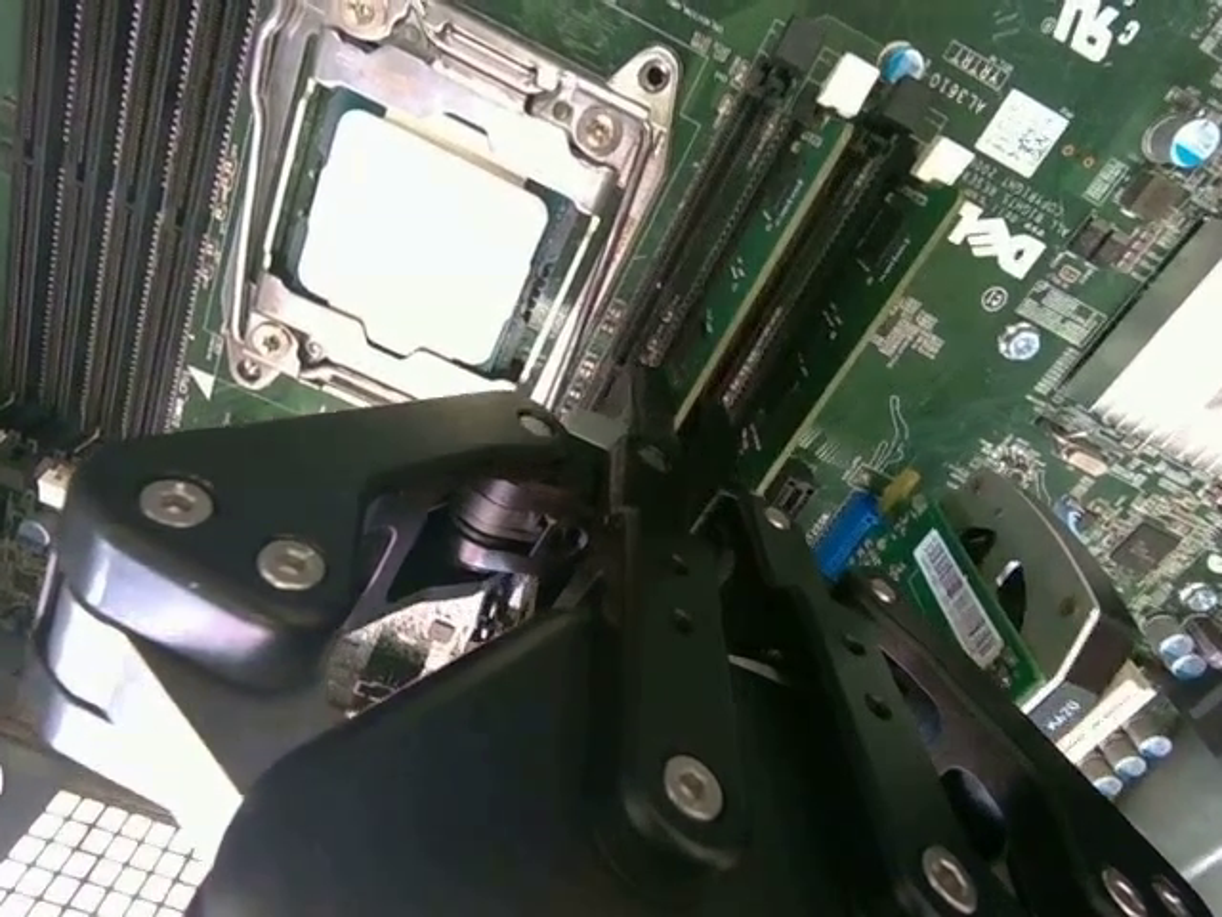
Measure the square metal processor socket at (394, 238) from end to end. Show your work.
True size: about 4.4 cm
Edges: (314, 200), (518, 297)
Size in the image = sqrt((518 - 314)^2 + (297 - 200)^2) = 226 px
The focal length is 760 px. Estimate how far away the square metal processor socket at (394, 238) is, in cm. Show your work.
Distance = focal length * true size / size in the image = 760 * 4.4 / 226 = 14.8 cm
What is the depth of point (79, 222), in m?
0.158
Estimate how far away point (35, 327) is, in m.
0.171
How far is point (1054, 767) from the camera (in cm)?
9.4
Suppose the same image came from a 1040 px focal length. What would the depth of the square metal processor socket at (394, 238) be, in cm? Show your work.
Distance = focal length * true size / size in the image = 1040 * 4.4 / 226 = 20.2 cm
